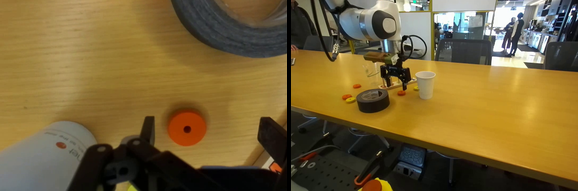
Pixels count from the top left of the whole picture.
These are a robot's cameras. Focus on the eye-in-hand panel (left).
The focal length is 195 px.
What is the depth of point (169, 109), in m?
0.189
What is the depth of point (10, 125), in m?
0.195
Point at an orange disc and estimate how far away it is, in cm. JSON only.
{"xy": [187, 122], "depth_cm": 18.4}
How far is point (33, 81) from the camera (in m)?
0.181
